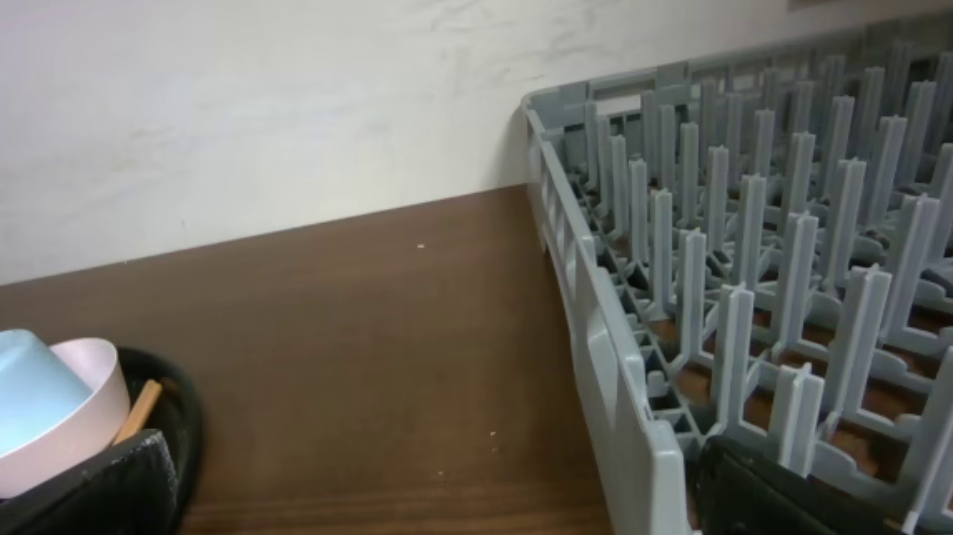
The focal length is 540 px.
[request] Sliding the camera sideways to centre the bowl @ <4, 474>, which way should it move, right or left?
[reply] left
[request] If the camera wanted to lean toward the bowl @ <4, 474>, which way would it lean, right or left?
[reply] left
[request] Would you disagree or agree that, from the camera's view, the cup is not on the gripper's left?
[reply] disagree
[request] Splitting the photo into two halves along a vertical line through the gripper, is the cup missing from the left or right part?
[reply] right
